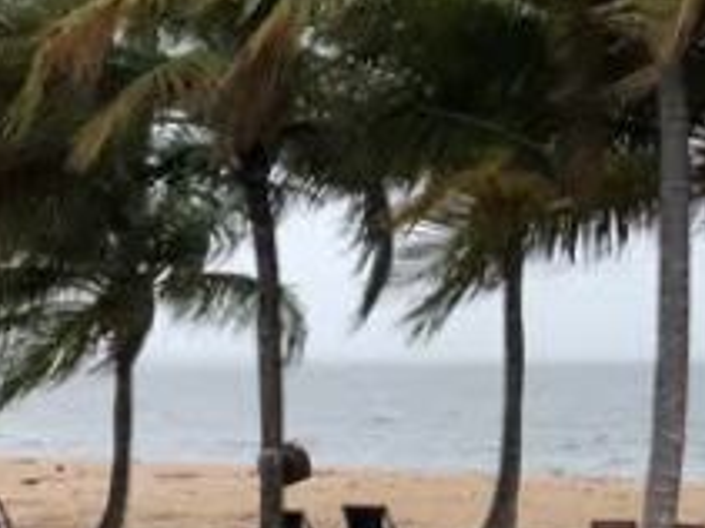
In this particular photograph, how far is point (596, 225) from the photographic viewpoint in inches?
580

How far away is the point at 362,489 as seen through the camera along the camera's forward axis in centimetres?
3603

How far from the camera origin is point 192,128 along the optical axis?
1638cm

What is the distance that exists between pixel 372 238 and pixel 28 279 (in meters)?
4.04

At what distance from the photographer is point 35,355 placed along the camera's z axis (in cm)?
1904

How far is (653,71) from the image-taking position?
8766mm

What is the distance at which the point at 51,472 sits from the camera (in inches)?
1692

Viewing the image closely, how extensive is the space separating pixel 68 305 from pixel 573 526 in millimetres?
9662

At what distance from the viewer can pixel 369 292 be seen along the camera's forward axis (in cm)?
1649

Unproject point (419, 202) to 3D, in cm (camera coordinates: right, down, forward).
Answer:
(44, -40, 1335)

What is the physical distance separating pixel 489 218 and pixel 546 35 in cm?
154

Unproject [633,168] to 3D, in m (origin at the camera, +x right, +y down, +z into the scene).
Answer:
(1.84, -0.63, 13.32)

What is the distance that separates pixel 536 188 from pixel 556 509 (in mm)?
17083

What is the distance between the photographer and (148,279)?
18747mm

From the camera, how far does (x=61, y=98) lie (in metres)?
15.0

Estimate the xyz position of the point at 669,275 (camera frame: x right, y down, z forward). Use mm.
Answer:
(1447, 52, 9250)

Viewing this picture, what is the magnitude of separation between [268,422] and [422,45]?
311cm
